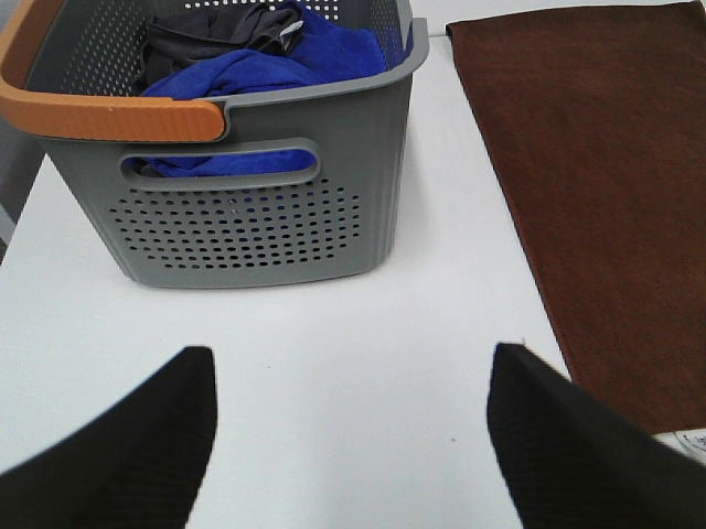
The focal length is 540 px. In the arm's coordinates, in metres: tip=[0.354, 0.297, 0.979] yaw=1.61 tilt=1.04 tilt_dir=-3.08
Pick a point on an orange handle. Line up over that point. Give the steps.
Orange handle: at (105, 110)
Where the gripper would land: below the image
Offset right in the image ≈ -0.129 m
Offset up in the image ≈ 0.184 m
Image right, in the arm's axes = (cos(yaw), sin(yaw)) = (cos(1.61), sin(1.61)) = (-0.039, 0.999)
Image up, in the arm's axes = (-sin(yaw), cos(yaw)) = (-0.999, -0.039)
Move = offset right · image right + offset up · image up = -0.129 · (-0.039, 0.999) + 0.184 · (-0.999, -0.039) = (-0.179, -0.136) m
Goal = tip + move = (0.354, 0.297) + (-0.179, -0.136) = (0.175, 0.161) m
Length of the move = √((-0.179)² + (-0.136)²) = 0.225 m
Lined up already (within 0.02 m)? 0.225 ≥ 0.02, so no
